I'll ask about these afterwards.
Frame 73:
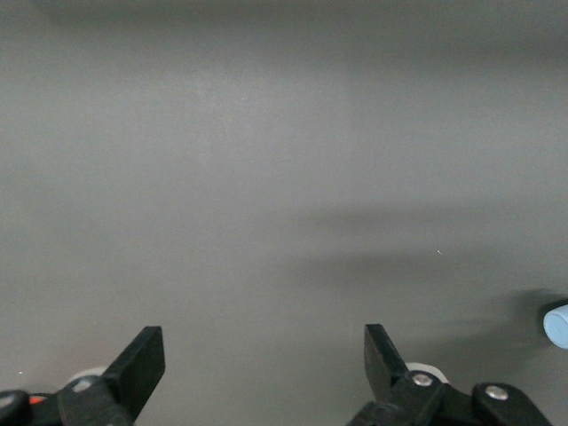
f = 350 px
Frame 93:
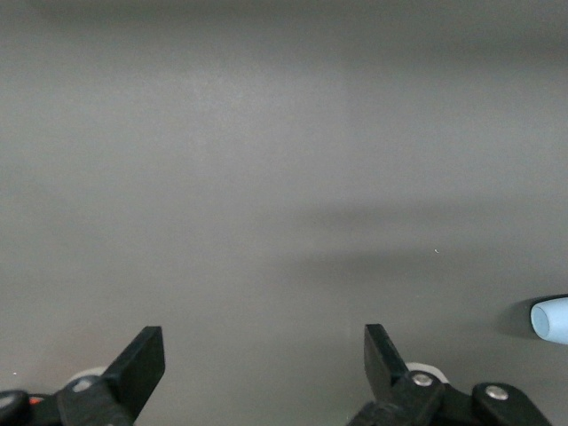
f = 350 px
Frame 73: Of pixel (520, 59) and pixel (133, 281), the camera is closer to pixel (520, 59).
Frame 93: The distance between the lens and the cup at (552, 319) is 49.6 centimeters.
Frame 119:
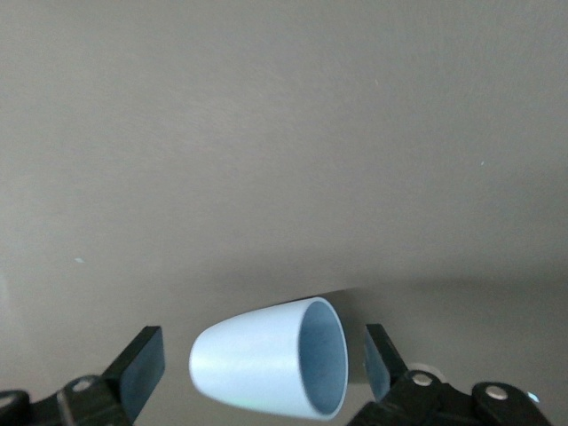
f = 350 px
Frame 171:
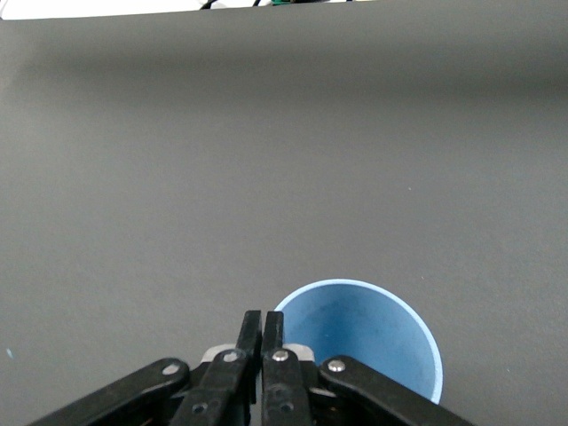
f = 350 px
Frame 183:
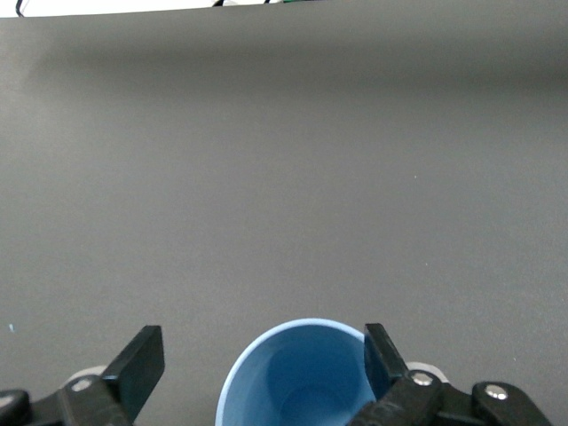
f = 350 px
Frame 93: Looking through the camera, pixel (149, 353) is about 13.8 centimeters away.
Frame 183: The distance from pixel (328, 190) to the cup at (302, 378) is 16.6 centimeters.
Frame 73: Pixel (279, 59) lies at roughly 47.8 centimeters from the camera.
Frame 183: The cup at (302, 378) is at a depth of 22.1 centimeters.
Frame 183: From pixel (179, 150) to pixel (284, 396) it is 25.9 centimeters.
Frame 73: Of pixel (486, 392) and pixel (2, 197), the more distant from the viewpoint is pixel (2, 197).
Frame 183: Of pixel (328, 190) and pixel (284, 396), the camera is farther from pixel (328, 190).
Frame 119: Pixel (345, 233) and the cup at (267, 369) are 10.8 centimeters apart.
